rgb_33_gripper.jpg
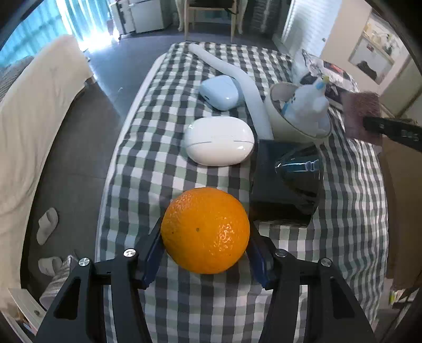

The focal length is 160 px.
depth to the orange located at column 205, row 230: 8.0 centimetres
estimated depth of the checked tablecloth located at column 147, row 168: 13.4 centimetres
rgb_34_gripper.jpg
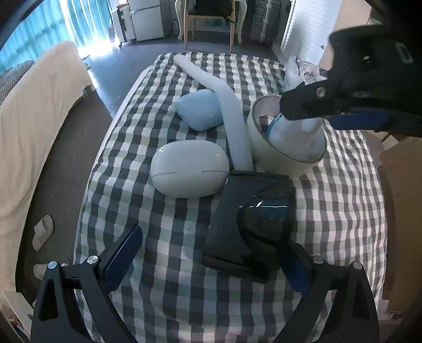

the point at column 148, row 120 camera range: 15.6 centimetres
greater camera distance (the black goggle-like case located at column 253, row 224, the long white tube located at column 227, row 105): the long white tube
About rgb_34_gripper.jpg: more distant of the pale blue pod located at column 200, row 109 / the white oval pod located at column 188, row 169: the pale blue pod
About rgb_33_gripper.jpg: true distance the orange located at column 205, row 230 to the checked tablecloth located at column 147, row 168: 8.2 centimetres
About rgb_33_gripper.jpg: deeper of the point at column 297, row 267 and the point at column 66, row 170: the point at column 66, row 170
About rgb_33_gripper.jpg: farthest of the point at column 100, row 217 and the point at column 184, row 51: the point at column 184, row 51
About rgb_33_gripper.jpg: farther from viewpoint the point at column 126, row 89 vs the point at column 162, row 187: the point at column 126, row 89
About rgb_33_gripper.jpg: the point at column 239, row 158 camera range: 12.8 centimetres
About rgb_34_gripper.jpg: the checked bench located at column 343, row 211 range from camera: 11.9 centimetres
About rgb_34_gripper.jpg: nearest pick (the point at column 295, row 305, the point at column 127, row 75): the point at column 295, row 305
